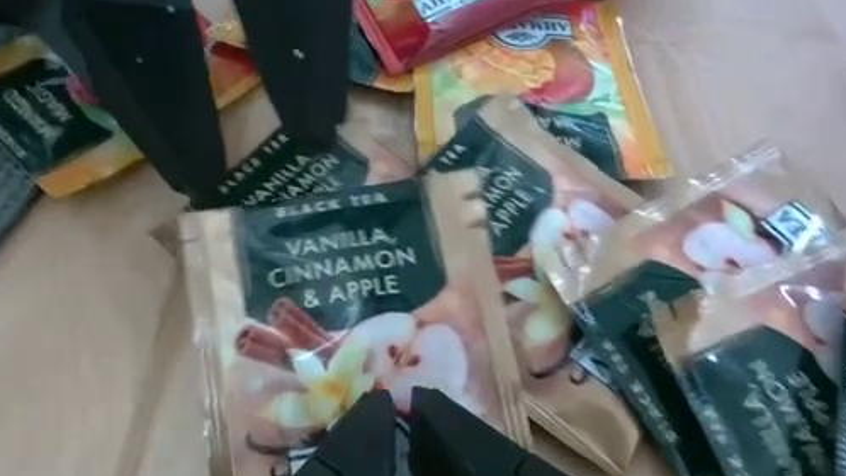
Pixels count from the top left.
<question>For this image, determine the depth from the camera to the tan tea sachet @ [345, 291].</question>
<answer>11.3 cm</answer>
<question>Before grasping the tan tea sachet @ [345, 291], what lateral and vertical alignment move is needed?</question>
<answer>Left: 1.0 cm; up: 2.0 cm</answer>
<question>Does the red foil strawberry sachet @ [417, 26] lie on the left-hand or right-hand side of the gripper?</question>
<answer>Right</answer>
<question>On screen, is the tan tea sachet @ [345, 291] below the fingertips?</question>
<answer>No</answer>
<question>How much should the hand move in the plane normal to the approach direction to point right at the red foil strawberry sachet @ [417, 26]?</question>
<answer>Right: 1.1 cm; up: 7.8 cm</answer>
